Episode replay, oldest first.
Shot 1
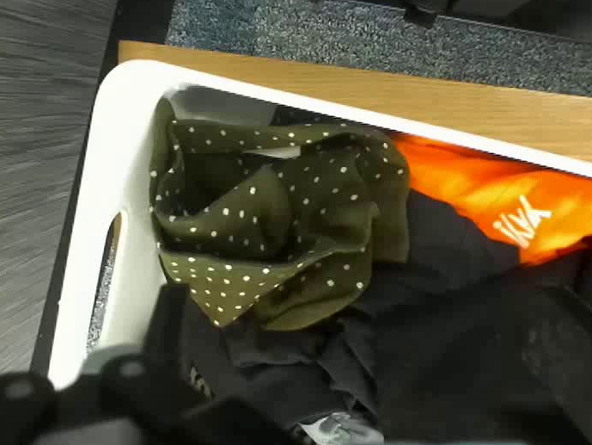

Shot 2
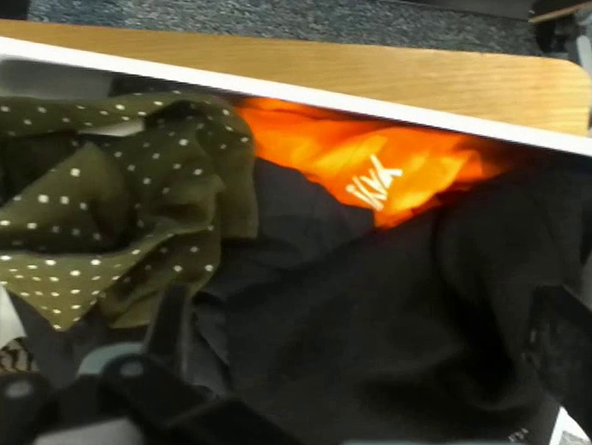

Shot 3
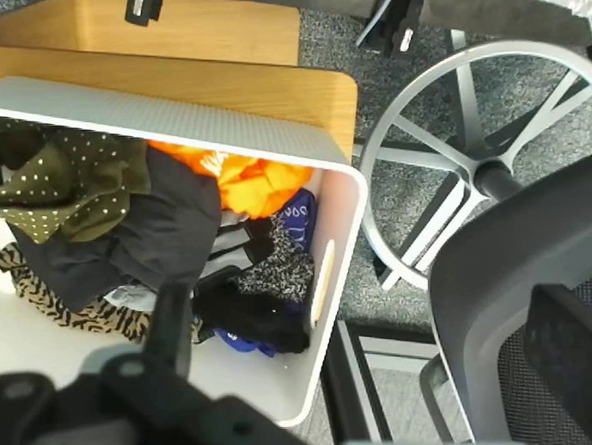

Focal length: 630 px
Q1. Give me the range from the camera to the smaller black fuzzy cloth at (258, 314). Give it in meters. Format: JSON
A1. {"estimate_m": 0.685}

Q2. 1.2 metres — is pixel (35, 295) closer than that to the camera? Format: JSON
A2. {"estimate": true}

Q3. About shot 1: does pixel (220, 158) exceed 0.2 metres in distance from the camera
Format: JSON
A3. {"estimate": true}

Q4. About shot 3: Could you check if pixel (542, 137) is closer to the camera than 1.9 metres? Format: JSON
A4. {"estimate": true}

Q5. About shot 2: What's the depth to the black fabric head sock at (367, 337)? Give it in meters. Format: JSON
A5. {"estimate_m": 0.348}

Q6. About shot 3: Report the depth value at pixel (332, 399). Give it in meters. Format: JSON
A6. {"estimate_m": 1.407}

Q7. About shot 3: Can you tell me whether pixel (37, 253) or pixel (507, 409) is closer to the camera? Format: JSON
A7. {"estimate": "pixel (507, 409)"}

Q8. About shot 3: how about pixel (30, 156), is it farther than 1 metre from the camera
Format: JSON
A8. {"estimate": false}

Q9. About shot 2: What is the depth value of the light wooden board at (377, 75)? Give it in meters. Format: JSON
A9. {"estimate_m": 0.427}

